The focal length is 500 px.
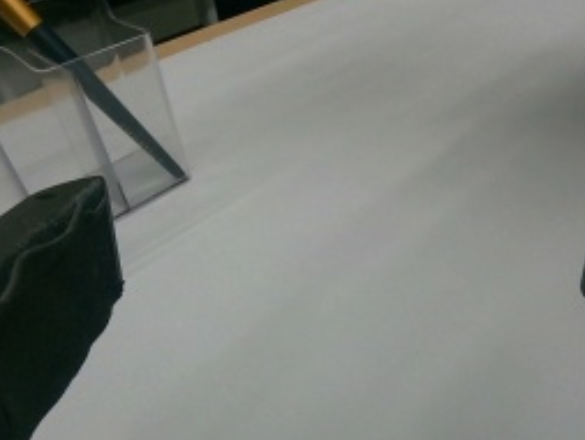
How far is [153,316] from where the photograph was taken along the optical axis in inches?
8.61

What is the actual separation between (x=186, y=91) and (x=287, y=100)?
0.297ft

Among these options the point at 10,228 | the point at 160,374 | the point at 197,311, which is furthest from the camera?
the point at 197,311

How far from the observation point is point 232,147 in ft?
1.07

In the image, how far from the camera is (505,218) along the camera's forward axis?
239 mm

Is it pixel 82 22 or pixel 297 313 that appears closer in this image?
pixel 297 313

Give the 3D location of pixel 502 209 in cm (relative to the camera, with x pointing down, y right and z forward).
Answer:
(-0.5, 10.5, 24.5)

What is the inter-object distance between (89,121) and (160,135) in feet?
0.13

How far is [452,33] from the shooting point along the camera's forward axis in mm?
442

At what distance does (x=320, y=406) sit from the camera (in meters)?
0.17

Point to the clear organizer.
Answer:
(1, 140)

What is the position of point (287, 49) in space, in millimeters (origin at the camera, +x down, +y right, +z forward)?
(-152, -4, 451)

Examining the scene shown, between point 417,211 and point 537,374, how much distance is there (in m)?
0.10

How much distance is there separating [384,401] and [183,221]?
14.6 centimetres

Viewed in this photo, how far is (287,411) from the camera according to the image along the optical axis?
175 millimetres

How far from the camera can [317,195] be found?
0.27 metres

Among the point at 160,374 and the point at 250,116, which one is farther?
the point at 250,116

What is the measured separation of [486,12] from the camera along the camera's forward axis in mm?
478
